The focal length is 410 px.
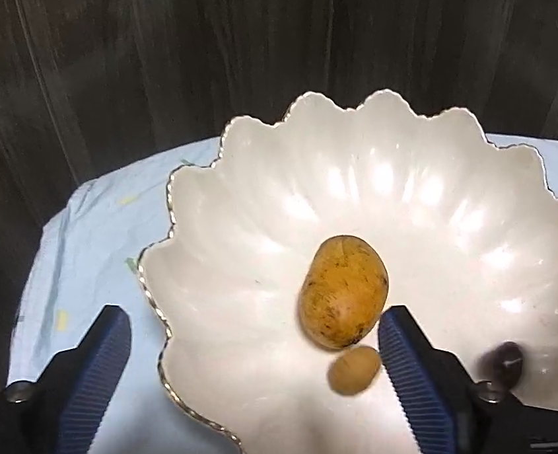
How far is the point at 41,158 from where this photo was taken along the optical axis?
352 mm

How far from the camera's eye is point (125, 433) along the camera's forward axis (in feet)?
0.621

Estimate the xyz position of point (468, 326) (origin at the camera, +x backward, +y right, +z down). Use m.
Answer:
(-0.239, 0.123, 0.065)

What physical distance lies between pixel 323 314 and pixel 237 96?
38.7 centimetres

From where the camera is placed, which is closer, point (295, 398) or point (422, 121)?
point (295, 398)

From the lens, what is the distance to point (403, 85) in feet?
1.813

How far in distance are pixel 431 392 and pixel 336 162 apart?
0.761 feet

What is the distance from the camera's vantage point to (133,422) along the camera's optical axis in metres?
0.194

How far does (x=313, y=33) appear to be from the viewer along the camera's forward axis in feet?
1.838

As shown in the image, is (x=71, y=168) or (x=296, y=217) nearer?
(x=296, y=217)

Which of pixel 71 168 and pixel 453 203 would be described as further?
pixel 71 168

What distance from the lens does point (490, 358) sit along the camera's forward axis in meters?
0.217

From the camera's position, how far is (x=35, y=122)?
1.072 ft

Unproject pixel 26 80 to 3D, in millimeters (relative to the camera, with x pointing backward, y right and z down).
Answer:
(-296, -225, -130)

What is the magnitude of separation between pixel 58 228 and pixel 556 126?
0.548 m

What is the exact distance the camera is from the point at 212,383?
17.5 cm

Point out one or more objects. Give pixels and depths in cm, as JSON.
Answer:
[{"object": "white scalloped bowl", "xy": [391, 166], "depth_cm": 30.1}, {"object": "dark round fruit", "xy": [504, 363], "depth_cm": 20.7}, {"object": "yellow mango", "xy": [343, 291], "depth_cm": 21.4}, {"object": "small tan fruit", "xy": [352, 371], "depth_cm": 20.2}]

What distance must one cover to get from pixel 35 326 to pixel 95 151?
23.5 cm
